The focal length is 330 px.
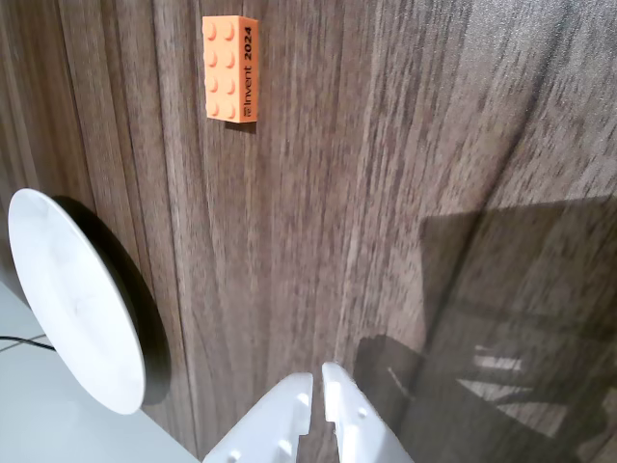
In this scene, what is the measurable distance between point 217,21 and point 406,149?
0.256ft

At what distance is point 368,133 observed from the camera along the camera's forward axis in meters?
0.107

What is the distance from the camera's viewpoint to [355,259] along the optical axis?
125mm

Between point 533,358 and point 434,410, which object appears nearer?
point 533,358

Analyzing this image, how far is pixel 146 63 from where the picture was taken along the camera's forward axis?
0.521ft

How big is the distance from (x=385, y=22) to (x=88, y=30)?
0.165 m

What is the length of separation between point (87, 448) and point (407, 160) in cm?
38.0

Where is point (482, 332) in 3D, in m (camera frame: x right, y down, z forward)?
(0.063, 0.025, 0.106)

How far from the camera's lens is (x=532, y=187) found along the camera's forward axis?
87 millimetres

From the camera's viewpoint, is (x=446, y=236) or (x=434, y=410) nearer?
(x=446, y=236)

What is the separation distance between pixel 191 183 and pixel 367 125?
0.095 meters

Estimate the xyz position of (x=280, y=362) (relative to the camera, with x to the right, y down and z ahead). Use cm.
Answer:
(-0.1, 5.5, 17.0)

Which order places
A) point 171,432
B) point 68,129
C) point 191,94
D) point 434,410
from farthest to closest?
point 171,432, point 68,129, point 191,94, point 434,410

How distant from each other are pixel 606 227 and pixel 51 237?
33.5 cm

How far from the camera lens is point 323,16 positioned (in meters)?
0.104

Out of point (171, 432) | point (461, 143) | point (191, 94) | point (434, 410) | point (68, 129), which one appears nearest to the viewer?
point (461, 143)

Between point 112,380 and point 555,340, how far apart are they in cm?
30.9

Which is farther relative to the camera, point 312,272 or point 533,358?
point 312,272

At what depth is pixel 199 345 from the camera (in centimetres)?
21.2

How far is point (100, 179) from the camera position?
0.719ft

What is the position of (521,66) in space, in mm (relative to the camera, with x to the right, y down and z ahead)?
(58, -45, 80)

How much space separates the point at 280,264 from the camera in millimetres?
148

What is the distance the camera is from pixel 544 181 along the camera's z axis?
85 mm
